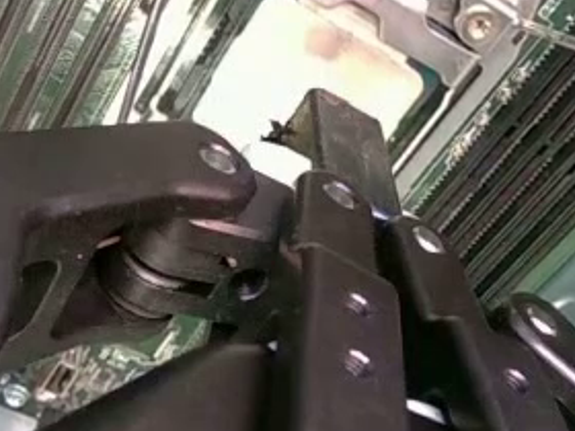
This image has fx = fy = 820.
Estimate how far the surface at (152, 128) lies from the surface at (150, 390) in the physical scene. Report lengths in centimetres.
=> About 4.6 centimetres.
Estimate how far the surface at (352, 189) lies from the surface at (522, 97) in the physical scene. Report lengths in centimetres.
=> About 8.6 centimetres.
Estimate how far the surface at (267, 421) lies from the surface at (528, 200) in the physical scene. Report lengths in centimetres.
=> About 15.1 centimetres.
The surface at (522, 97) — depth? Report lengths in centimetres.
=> About 19.7 centimetres.
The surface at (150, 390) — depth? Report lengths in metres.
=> About 0.077 metres.
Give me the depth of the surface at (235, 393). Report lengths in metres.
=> About 0.082 metres.
